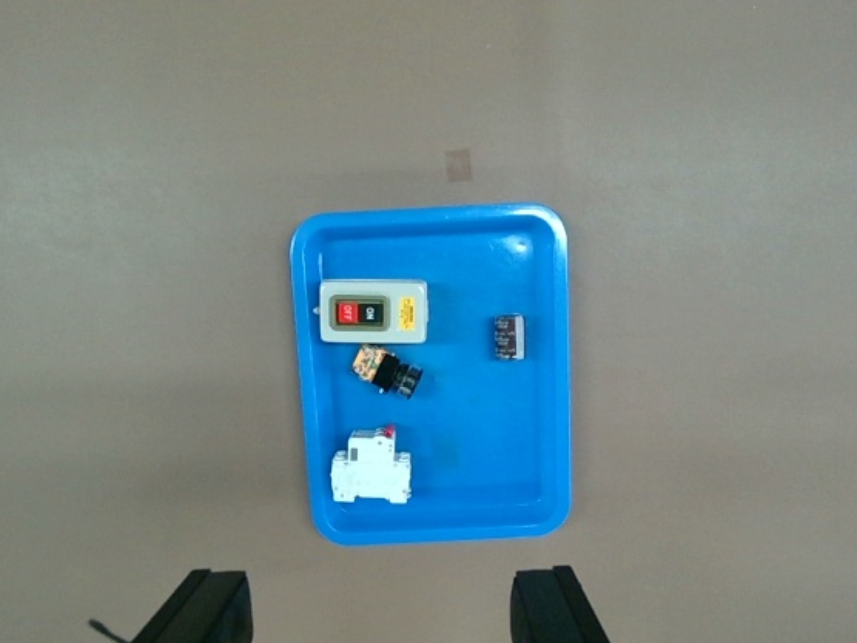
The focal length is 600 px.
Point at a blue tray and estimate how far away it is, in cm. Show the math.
Position in the image: (481, 426)
Endpoints: (426, 208), (444, 540)
Span in pixels = √((444 − 426)² + (540 − 208)²) = 332 px
Real span ≈ 33.4 cm
Depth = focal length × real span / span in pixels = 600 × 33.4 / 332 = 60.4 cm
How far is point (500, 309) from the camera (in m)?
0.606
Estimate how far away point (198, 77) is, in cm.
57.0
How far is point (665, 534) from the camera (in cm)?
64.7
